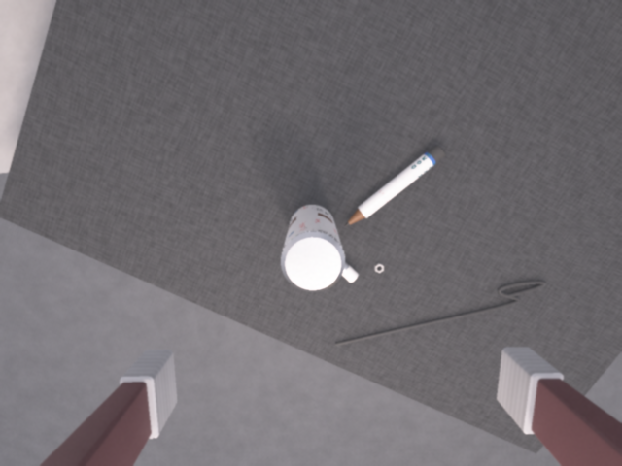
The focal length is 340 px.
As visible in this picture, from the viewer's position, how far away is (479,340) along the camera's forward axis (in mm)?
444

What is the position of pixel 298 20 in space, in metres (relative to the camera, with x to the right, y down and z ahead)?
(-0.013, -0.219, 0.351)

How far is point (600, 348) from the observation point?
1.467ft

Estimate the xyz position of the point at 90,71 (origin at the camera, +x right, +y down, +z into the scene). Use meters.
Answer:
(-0.235, -0.173, 0.362)

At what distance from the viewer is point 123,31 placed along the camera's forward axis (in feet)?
1.16

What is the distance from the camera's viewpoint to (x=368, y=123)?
0.38 metres

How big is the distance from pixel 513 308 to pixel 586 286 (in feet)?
0.30

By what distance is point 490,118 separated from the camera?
14.76 inches

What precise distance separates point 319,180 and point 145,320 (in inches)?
39.78

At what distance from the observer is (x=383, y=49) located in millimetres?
358

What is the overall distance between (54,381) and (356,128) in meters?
1.42

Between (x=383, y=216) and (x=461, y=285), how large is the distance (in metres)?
0.14

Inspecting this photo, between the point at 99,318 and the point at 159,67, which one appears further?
the point at 99,318

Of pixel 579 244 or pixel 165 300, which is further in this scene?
pixel 165 300

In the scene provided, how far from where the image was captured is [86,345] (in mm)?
1169

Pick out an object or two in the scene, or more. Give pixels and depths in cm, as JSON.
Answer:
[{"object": "marker", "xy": [397, 183], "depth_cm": 37.7}, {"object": "can", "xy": [312, 250], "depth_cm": 27.3}]

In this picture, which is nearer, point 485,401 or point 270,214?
point 270,214

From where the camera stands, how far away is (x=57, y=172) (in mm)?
389
